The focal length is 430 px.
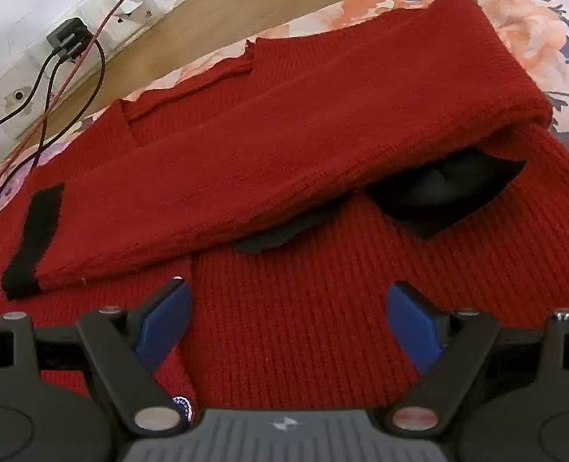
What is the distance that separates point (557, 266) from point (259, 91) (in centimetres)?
24.8

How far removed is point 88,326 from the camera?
0.281 ft

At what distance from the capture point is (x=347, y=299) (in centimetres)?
19.7

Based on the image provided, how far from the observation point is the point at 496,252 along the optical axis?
177 mm

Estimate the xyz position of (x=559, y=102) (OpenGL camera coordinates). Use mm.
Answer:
(168, 74, -219)

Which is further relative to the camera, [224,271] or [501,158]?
[224,271]

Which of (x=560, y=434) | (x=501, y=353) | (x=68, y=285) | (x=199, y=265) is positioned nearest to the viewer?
(x=560, y=434)

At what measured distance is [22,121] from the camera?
0.510 m

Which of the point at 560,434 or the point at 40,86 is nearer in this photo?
the point at 560,434

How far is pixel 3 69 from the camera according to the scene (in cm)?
46.3

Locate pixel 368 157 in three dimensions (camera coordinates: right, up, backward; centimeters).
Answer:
(4.3, 3.7, -21.7)

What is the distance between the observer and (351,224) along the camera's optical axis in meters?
0.221

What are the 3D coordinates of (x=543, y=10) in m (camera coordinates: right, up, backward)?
(0.196, 0.161, -0.254)

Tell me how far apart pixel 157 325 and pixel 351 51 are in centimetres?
24.9

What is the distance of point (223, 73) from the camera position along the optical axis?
359mm

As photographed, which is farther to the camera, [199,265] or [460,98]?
[199,265]

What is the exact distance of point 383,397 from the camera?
0.164 meters

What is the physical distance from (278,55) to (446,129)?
190 mm

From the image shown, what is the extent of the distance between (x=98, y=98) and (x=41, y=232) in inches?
9.44

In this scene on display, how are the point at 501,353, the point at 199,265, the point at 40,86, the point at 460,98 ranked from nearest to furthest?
the point at 501,353 → the point at 460,98 → the point at 199,265 → the point at 40,86

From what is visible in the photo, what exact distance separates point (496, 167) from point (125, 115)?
326 mm

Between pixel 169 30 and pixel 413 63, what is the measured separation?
0.420 m

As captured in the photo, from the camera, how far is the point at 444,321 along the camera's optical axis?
0.095 metres
